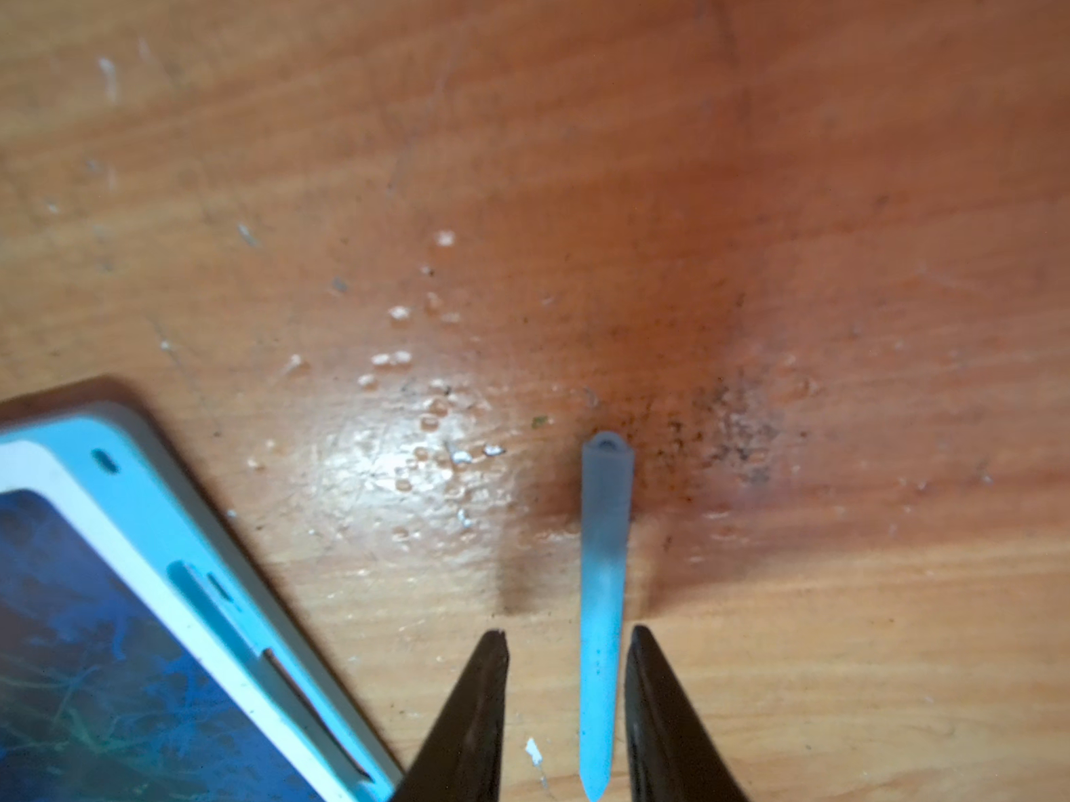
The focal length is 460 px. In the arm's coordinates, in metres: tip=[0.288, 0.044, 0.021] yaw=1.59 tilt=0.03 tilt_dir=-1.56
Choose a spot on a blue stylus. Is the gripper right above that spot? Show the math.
Blue stylus: pixel (605, 453)
Where the gripper would land: (573, 634)
Gap right in the image ≈ 0.005 m
Gap up in the image ≈ 0.044 m
Image right, in the arm's axes = (cos(yaw), sin(yaw)) = (cos(1.59), sin(1.59)) = (-0.019, 1.000)
Image up, in the arm's axes = (-sin(yaw), cos(yaw)) = (-1.000, -0.019)
Move = gap right · image right + gap up · image up = 0.005 · (-0.019, 1.000) + 0.044 · (-1.000, -0.019) = (-0.044, 0.004) m
Target = tip + move = (0.288, 0.044) + (-0.044, 0.004) = (0.244, 0.048) m
Length of the move = √((-0.044)² + 0.004²) = 0.044 m
Lined up (within 0.02 m)? 0.044 ≥ 0.02, so no
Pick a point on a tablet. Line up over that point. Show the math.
Tablet: pixel (131, 683)
Where the gripper would land: (573, 634)
Gap right in the image ≈ -0.110 m
Gap up in the image ≈ -0.024 m
Image right, in the arm's axes = (cos(yaw), sin(yaw)) = (cos(1.59), sin(1.59)) = (-0.019, 1.000)
Image up, in the arm's axes = (-sin(yaw), cos(yaw)) = (-1.000, -0.019)
Move = gap right · image right + gap up · image up = -0.110 · (-0.019, 1.000) + (-0.024) · (-1.000, -0.019) = (0.026, -0.110) m
Target = tip + move = (0.288, 0.044) + (0.026, -0.110) = (0.314, -0.066) m
Length of the move = √(0.026² + (-0.110)²) = 0.113 m
Already lined up (within 0.02 m)? 0.113 ≥ 0.02, so no
